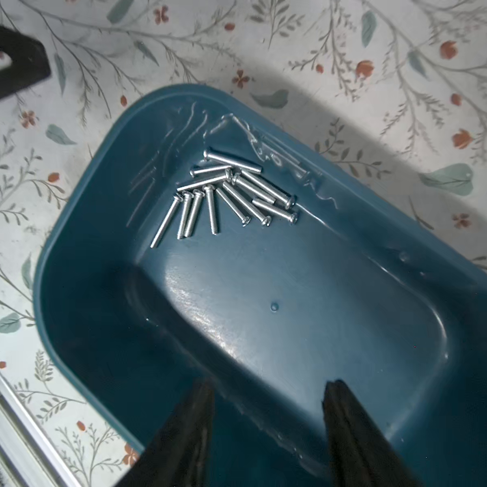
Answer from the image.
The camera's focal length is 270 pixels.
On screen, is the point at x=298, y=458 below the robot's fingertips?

Yes.

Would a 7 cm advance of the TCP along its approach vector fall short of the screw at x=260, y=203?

yes

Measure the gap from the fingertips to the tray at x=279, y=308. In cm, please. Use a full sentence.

The gap from the gripper tips to the tray at x=279, y=308 is around 9.9 cm.

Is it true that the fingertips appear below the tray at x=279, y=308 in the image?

Yes.

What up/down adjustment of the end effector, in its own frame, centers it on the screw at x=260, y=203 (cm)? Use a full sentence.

Seen from the wrist camera, the screw at x=260, y=203 sits off the gripper axis vertically, at 2.2 cm up.

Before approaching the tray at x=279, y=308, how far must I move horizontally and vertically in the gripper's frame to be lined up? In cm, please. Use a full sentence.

The sideways and vertical offset from the gripper's axis to the tray at x=279, y=308 is 0.3 cm right and 4.0 cm down.

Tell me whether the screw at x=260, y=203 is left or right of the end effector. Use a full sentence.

In this image, the screw at x=260, y=203 sits on the gripper's left.

